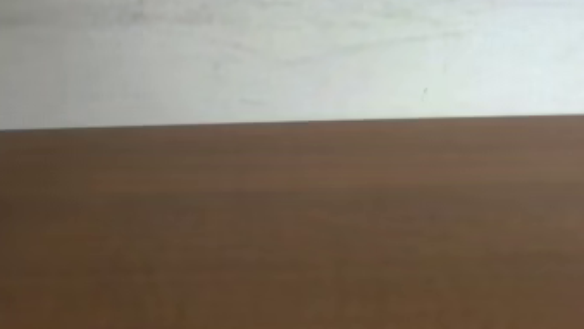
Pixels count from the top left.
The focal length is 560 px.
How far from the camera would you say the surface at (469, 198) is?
Approximately 46.6 cm.
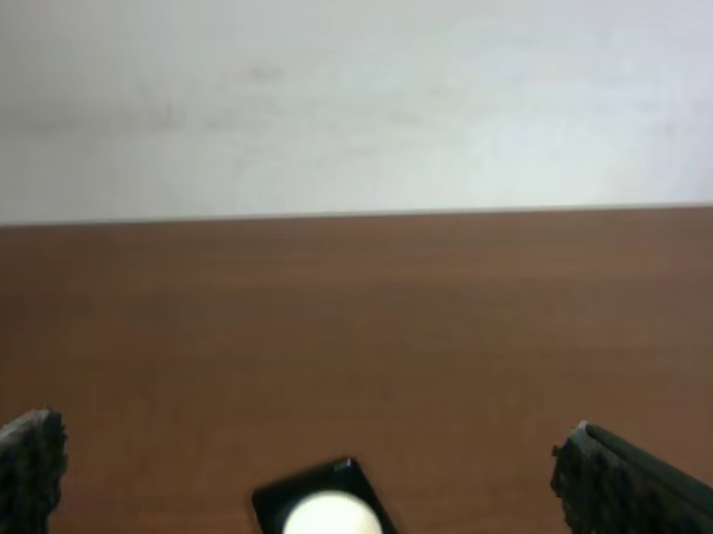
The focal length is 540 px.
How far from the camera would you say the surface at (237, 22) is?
Approximately 52.9 cm.
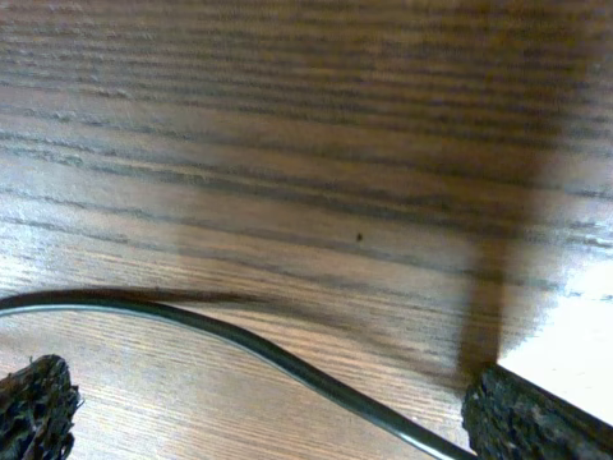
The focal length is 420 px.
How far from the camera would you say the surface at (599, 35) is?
Approximately 6.6 cm.
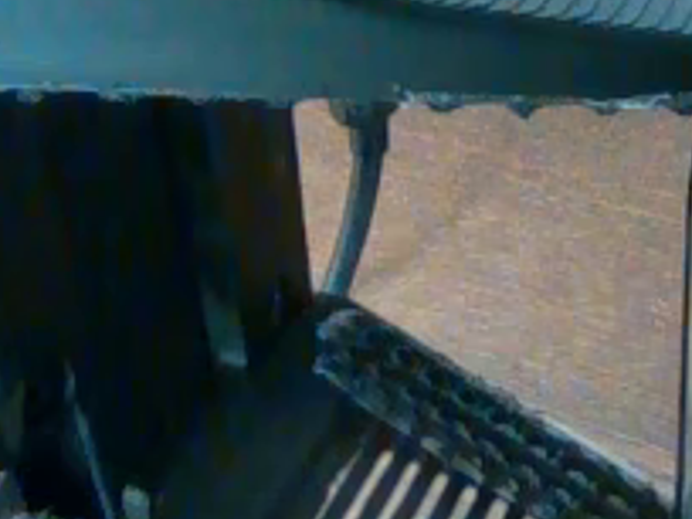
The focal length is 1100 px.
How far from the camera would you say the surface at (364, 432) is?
Approximately 16.1 cm.
